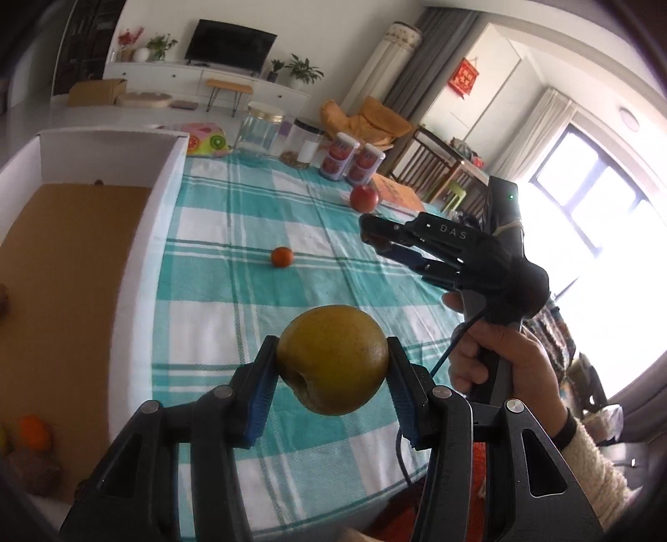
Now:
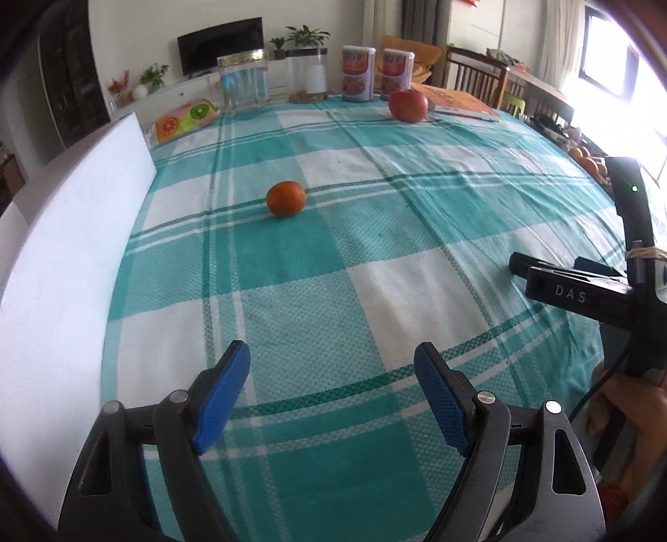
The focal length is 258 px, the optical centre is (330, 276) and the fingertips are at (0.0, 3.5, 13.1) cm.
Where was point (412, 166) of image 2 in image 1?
[352, 252]
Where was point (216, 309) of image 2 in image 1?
[242, 311]
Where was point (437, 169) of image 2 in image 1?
[366, 258]
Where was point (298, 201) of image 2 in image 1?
[290, 262]
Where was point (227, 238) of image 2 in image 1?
[244, 269]
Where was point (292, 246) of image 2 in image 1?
[283, 287]
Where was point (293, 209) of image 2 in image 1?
[285, 265]
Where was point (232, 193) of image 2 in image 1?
[244, 237]
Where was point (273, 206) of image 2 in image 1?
[275, 260]
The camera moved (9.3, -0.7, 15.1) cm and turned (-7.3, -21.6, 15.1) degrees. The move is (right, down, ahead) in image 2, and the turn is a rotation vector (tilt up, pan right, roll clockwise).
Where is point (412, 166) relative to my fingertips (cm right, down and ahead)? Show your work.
Same point in image 1: (352, 252)
Lens distortion: too large to triangulate
Estimated depth ≈ 26.2 cm
Right of the camera ≈ 9.2 cm
Down from the camera ≈ -12.4 cm
From the fingertips = (right, down, depth) - fingertips = (9.2, -12.4, 26.2) - (0.0, 3.5, 13.1) = (9.2, -15.9, 13.1) cm
Between the fingers? no
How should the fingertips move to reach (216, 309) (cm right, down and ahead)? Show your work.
Same point in image 1: (242, 311)
Lens distortion: small
Without the rotation = (242, 311) rotated by (7.3, 21.6, -15.1) degrees = (349, 285)
Disparity in x = 349 - 216 = 133 px
Pixels from centre = 349 - 330 = 19 px
Depth = (focal length * move right - pixels from centre * move ahead) / disparity = (258 * 9.3 - 19 * 15.1) / 133 = (2399.4 - 286.9) / 133 = 2112.5 / 133 = 15.9 cm
Right of the camera ≈ -7.6 cm
Down from the camera ≈ 2.2 cm
From the fingertips = (right, down, depth) - fingertips = (-7.6, 2.2, 15.9) - (0.0, 3.5, 13.1) = (-7.6, -1.3, 2.8) cm
Between the fingers? no
